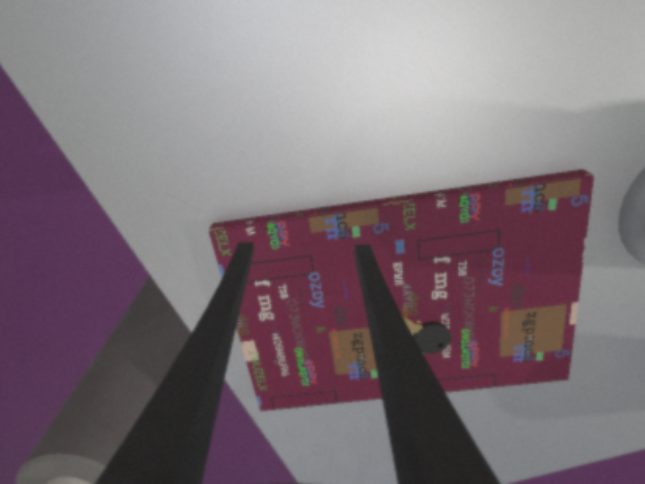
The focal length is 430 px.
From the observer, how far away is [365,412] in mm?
323

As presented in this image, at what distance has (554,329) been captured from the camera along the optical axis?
277 mm

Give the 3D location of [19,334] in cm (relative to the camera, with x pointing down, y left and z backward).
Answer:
(32.3, 105.6, -145.7)

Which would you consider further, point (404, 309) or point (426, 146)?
point (404, 309)

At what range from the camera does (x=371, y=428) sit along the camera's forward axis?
0.331m

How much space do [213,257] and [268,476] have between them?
1826mm

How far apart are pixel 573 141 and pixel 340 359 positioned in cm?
18.6

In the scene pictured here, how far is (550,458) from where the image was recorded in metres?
0.347

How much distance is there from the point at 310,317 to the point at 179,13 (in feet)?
0.598

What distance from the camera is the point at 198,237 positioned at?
256mm

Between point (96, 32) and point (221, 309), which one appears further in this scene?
point (96, 32)

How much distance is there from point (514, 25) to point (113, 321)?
151.7cm

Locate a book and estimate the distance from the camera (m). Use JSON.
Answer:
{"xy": [434, 271], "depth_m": 0.257}

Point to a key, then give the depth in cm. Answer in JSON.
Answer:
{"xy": [429, 335], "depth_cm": 27.4}

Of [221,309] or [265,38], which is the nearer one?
[221,309]

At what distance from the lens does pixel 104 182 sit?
239 millimetres

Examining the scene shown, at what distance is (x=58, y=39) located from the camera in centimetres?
20.6

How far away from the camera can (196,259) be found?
26.3cm

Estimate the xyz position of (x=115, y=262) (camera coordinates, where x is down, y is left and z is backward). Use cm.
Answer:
(6.5, 65.8, -133.5)
